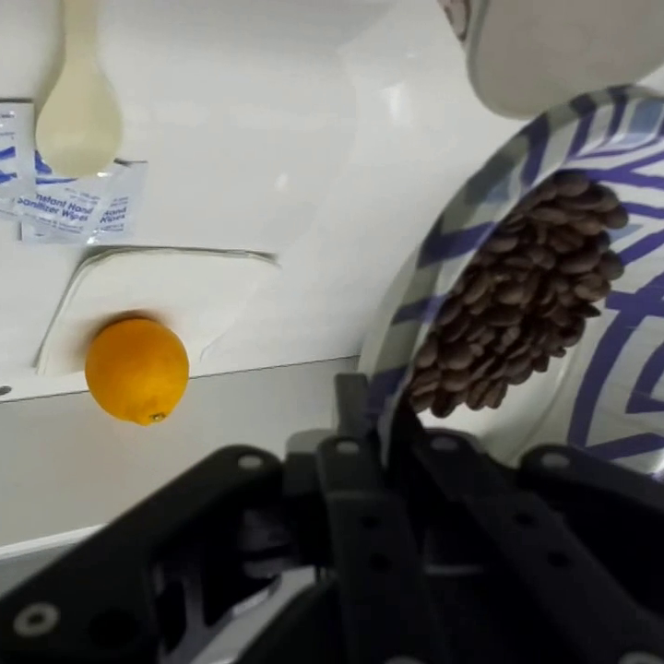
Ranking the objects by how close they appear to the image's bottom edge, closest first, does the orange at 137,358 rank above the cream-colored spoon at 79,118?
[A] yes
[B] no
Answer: [A]
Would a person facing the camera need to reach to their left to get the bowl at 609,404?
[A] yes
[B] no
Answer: [A]
